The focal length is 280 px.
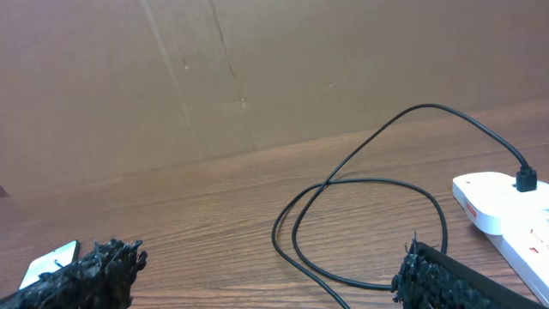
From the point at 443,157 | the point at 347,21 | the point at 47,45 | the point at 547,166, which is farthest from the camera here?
the point at 47,45

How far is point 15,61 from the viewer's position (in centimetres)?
65.0

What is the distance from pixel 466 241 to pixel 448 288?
285 millimetres

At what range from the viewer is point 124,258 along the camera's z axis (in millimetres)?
87

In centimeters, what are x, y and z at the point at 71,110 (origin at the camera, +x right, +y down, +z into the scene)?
(-50.2, -10.8, 69.1)

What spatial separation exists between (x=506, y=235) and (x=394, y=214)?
0.388 ft

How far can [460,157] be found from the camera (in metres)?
0.433

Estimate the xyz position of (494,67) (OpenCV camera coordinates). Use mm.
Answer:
(425, -164, 526)

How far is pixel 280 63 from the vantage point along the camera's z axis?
1.893 feet

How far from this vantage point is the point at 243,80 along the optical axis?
603mm

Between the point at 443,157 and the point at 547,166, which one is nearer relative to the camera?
the point at 547,166

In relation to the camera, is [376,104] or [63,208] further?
[63,208]

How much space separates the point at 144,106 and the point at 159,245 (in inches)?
14.39

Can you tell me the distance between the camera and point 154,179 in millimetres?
673

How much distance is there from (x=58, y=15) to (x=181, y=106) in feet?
1.030

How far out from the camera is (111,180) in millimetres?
746

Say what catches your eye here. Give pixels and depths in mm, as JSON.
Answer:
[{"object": "plug", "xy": [526, 179], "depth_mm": 256}, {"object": "strip", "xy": [497, 202], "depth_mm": 268}]

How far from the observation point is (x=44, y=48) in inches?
24.70
